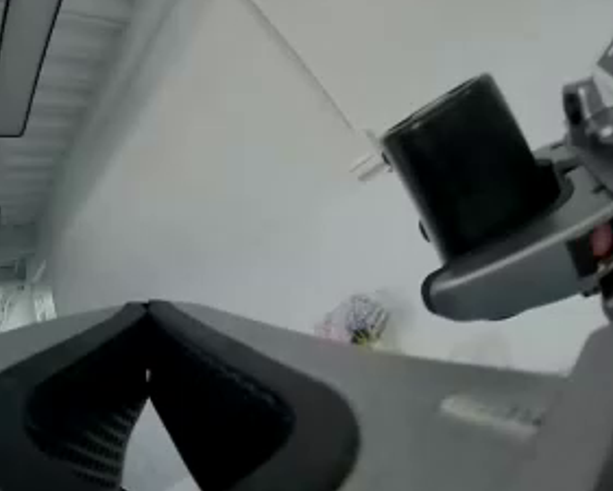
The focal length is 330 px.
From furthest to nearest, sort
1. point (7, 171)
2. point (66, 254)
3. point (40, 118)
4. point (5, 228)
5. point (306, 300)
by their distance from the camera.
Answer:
point (5, 228) > point (66, 254) > point (7, 171) > point (40, 118) > point (306, 300)

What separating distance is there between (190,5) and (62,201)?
2.024 m

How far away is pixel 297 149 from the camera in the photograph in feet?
2.983

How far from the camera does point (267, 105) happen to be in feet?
3.047

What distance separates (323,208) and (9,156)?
2.272 metres

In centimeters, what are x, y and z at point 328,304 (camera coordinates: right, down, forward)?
(5.9, 15.4, 95.3)

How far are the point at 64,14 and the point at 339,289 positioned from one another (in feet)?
5.370

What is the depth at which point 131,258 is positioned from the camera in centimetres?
153.9

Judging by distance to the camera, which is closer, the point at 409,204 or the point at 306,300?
the point at 409,204

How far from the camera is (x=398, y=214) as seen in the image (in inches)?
31.46

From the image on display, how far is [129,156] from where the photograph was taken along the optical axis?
4.668ft

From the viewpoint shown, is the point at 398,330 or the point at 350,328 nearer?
the point at 350,328

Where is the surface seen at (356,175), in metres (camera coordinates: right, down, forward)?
(0.124, -0.162, 0.837)

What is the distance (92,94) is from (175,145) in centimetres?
101.2

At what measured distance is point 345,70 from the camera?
784mm

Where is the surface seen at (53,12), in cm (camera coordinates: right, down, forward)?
(-80.9, -78.2, 69.7)

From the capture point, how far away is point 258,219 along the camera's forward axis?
3.399 feet

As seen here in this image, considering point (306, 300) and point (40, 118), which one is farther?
point (40, 118)

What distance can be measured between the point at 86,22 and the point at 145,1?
13.48 inches

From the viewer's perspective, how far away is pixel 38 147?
1742mm

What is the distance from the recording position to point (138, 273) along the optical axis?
1527mm

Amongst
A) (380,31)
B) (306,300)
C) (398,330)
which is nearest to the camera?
(380,31)

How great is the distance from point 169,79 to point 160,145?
289 millimetres
